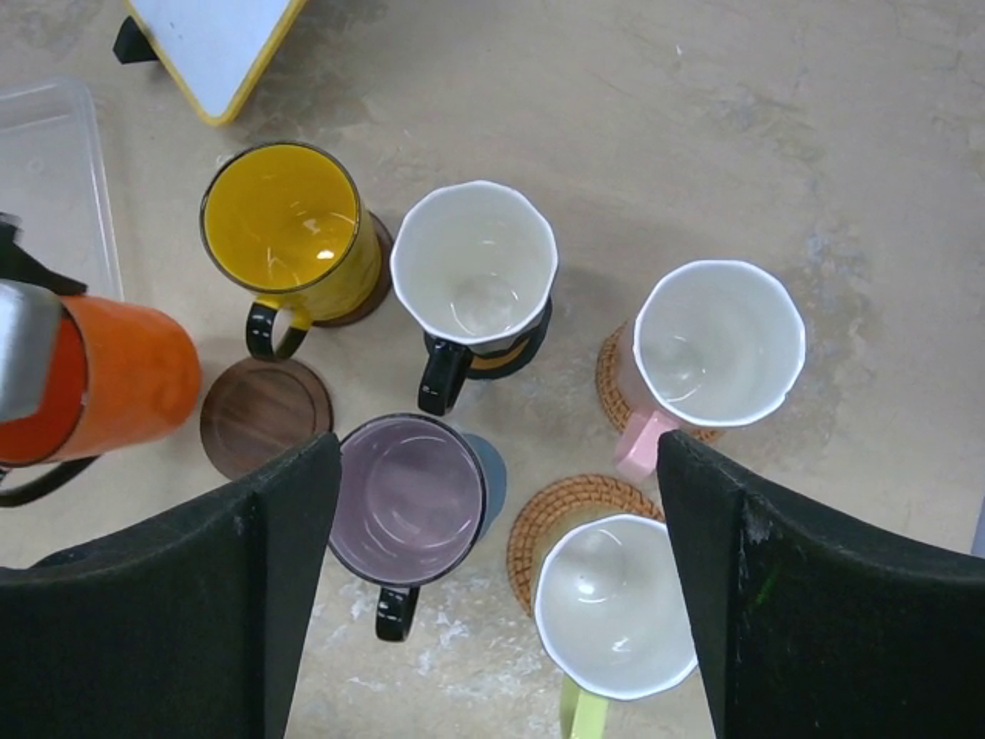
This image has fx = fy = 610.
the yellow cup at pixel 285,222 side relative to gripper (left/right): left
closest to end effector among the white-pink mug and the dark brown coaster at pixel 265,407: the white-pink mug
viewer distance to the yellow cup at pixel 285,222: 40cm
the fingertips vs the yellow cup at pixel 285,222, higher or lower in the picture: lower
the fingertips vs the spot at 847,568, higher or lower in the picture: higher
